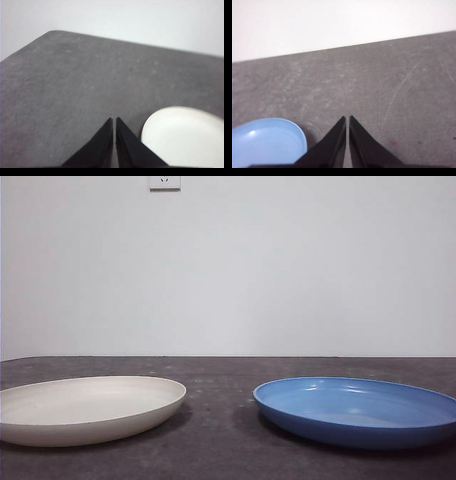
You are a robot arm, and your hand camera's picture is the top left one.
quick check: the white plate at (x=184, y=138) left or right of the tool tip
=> Easy: right.
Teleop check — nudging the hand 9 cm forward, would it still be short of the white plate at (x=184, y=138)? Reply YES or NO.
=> YES
